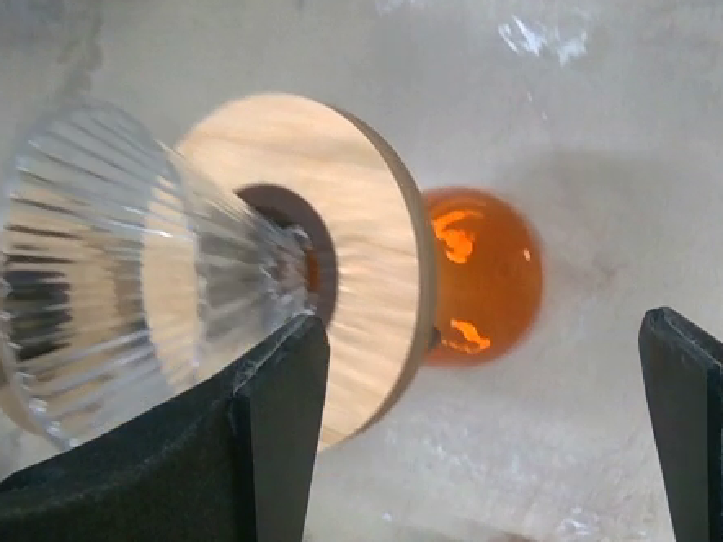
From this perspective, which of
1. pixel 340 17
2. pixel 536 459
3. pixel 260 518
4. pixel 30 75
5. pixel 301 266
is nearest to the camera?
pixel 260 518

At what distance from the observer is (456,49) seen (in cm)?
35.9

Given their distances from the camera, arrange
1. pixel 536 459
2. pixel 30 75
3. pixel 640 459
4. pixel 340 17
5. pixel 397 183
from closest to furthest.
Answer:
1. pixel 397 183
2. pixel 640 459
3. pixel 536 459
4. pixel 340 17
5. pixel 30 75

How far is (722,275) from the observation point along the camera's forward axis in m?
0.29

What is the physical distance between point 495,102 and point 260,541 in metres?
0.28

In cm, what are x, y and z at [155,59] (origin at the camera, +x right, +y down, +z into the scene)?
(-12.8, -13.4, 48.4)

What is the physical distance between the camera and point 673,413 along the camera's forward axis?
0.12 m

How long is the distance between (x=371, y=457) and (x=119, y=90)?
11.68 inches

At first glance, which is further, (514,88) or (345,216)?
(514,88)

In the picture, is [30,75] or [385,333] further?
[30,75]

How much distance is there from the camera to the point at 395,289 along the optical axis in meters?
0.21

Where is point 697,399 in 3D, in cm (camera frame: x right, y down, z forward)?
(5.5, 2.1, 10.8)

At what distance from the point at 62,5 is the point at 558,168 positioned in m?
0.39

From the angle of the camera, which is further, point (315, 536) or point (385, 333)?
point (315, 536)

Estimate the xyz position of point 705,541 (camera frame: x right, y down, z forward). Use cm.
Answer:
(5.4, 4.3, 10.3)

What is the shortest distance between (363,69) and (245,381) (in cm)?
29.7

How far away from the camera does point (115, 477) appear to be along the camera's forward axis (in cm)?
8.8

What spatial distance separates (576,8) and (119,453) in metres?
0.30

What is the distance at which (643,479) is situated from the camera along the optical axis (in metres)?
0.31

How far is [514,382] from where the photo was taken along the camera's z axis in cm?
34.3

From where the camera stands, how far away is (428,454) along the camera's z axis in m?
0.37

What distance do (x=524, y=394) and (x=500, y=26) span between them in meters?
0.18

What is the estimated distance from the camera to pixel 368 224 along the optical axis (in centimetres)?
21.9
